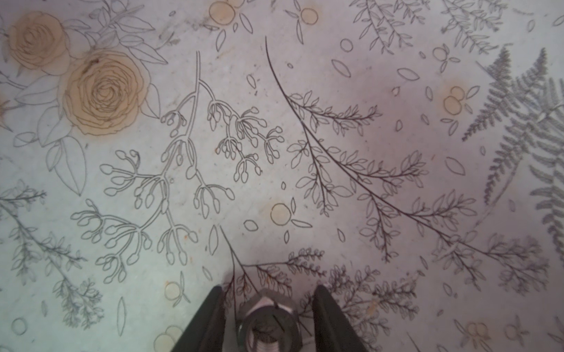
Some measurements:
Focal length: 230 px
Report the depth value at the silver hex nut at (267, 333). (in inches) Round it. Spell it out. Answer: Four inches
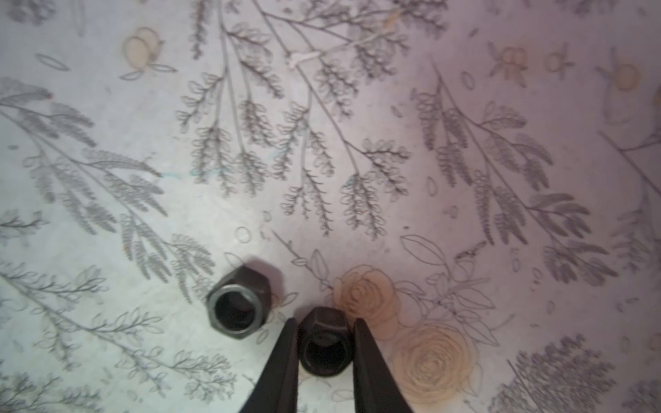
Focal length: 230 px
Report the depth value at the black nut at (324, 343). (in inches) Round it. Spell it out. Answer: Four inches
